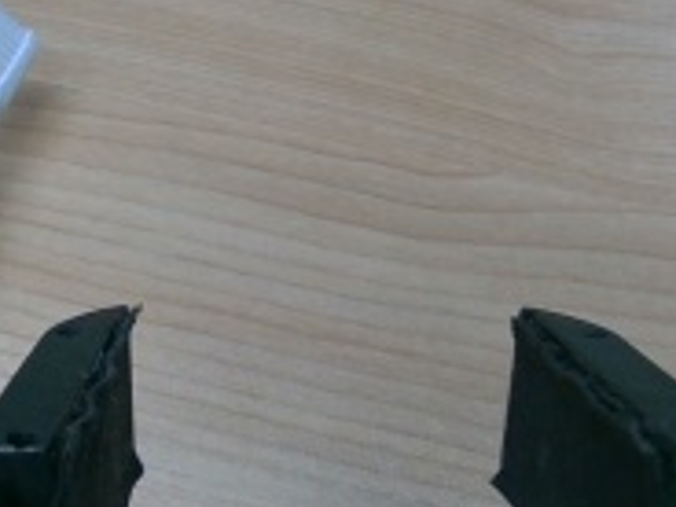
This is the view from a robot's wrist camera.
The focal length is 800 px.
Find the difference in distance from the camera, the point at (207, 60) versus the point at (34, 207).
32mm
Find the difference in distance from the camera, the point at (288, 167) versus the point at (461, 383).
32mm
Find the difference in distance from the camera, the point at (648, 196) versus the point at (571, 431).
100mm
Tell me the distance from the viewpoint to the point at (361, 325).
160mm
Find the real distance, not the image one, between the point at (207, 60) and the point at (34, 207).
61mm
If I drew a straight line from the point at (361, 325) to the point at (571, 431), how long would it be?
78mm
